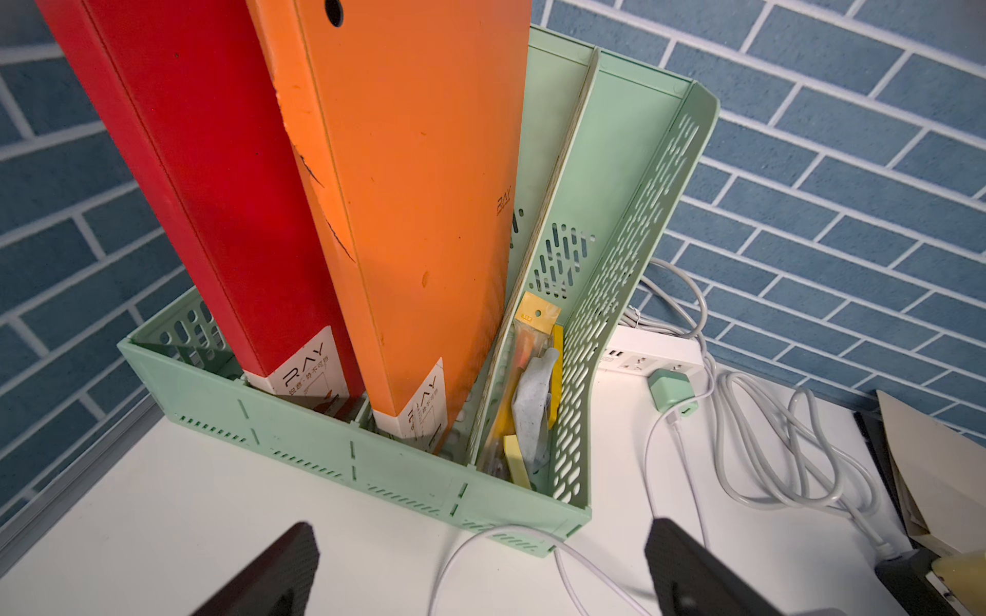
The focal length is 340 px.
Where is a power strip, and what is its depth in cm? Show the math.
Location: (642, 351)
Endpoints: (652, 373), (660, 333)
Apparent span = √((660 − 652)² + (373 − 333)²) = 41 px
Physical span ≈ 4.8 cm
Distance from the camera = focal length × physical span ÷ apparent span = 340 × 4.8 ÷ 41 = 39.8 cm
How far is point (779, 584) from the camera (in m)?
0.31
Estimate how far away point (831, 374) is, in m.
0.51
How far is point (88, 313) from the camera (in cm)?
27.4
